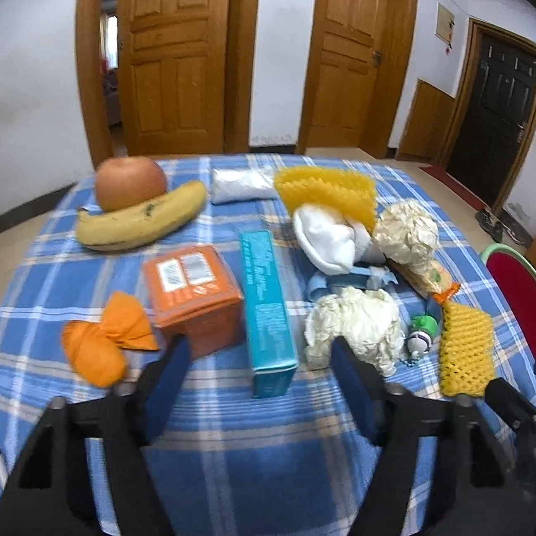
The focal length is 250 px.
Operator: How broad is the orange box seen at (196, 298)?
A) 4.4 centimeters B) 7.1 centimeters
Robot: A
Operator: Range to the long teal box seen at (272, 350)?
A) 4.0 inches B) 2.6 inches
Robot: A
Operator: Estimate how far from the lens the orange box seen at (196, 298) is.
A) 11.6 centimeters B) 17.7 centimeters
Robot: A
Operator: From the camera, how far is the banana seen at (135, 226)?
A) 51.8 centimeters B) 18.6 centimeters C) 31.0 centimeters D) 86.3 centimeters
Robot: B
